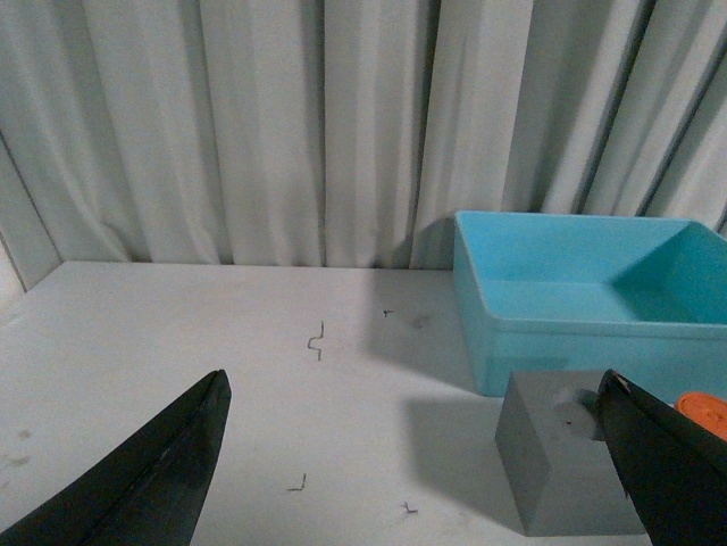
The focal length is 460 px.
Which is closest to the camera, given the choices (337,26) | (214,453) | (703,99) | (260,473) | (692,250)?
(214,453)

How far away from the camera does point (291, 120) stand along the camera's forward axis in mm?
532

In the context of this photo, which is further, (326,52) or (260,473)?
(326,52)

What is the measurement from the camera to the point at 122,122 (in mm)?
527

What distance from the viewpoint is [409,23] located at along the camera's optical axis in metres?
0.47

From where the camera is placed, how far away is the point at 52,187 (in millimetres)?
579

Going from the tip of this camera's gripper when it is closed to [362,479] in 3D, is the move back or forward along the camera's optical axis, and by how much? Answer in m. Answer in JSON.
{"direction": "forward", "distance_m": 0.266}

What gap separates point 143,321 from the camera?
0.54m

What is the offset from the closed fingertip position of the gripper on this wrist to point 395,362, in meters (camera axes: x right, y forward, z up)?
(0.026, 0.387, -0.067)

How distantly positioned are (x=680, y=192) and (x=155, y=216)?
68.6cm

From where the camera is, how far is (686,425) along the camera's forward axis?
8.0 centimetres

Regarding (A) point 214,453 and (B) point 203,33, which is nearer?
(A) point 214,453

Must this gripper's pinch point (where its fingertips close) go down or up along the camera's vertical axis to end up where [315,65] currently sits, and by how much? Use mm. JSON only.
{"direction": "up", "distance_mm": 259}

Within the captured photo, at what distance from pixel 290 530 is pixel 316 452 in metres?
0.07

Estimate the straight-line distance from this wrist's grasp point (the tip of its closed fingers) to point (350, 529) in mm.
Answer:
283

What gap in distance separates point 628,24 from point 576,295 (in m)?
0.32

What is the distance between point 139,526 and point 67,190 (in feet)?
2.09

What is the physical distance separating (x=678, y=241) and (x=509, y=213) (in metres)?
0.23

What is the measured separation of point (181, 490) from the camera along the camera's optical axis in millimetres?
79

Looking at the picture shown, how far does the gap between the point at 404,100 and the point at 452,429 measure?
0.36 metres

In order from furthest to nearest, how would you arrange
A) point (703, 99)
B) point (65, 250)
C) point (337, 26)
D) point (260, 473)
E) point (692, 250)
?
point (65, 250), point (692, 250), point (703, 99), point (337, 26), point (260, 473)

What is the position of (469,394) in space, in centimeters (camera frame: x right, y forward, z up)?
(10.6, 45.0, -11.3)

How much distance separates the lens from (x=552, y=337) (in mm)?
391

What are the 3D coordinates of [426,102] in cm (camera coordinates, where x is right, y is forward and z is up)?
(7.3, 52.5, 20.5)

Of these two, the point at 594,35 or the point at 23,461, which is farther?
the point at 594,35

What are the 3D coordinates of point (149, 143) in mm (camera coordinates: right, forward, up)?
(-257, 542, 163)

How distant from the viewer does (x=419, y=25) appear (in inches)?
18.88
